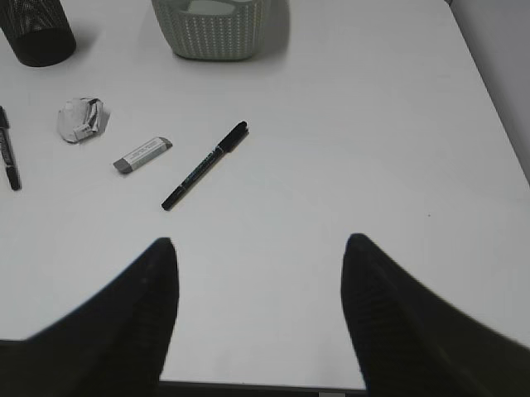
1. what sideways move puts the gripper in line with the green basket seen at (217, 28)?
46mm left
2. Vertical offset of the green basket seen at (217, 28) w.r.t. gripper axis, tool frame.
40mm up
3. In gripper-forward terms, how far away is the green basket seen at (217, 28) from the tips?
approximately 426mm
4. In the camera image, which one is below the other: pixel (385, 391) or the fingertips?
pixel (385, 391)
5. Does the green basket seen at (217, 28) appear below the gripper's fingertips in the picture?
no
